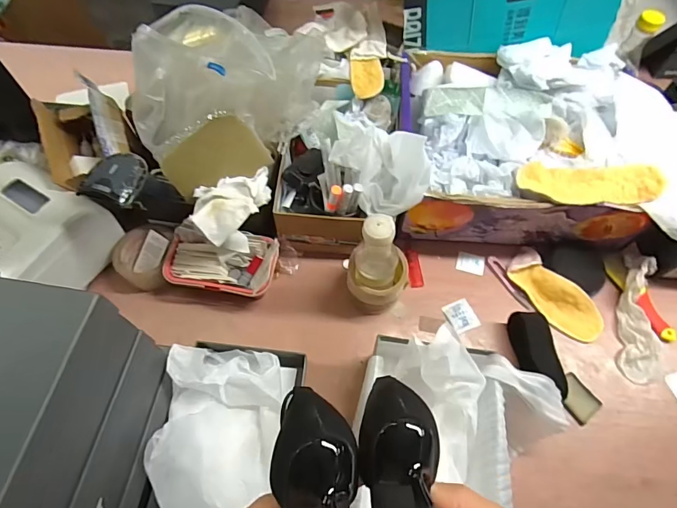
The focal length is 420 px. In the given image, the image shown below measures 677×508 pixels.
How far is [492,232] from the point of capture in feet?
2.22

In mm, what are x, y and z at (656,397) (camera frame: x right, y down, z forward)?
(461, 208, 605)

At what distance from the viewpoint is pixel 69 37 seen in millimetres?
1425

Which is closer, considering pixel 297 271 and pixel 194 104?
pixel 194 104

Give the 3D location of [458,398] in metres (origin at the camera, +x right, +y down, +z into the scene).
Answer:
(0.150, 0.182, 0.523)

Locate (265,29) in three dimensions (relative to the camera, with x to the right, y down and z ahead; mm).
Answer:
(-136, -423, 785)

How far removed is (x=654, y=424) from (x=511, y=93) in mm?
525

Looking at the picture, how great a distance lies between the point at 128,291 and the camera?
0.66 m

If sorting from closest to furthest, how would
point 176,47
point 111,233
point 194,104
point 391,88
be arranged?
point 176,47 → point 194,104 → point 111,233 → point 391,88

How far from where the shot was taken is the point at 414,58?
0.73 metres

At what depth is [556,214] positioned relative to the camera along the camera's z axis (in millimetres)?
614

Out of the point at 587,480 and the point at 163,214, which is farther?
the point at 163,214

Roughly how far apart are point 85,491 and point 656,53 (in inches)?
46.36

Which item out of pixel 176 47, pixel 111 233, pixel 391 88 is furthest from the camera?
pixel 391 88

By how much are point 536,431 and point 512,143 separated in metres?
0.40

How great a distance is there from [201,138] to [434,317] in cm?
44.9

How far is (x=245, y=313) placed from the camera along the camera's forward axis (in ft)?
2.18

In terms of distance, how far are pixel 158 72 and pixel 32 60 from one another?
570 mm

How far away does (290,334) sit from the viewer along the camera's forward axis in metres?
0.66

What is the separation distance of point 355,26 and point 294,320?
52.9cm

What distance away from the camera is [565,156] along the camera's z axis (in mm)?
650

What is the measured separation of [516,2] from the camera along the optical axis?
652 mm
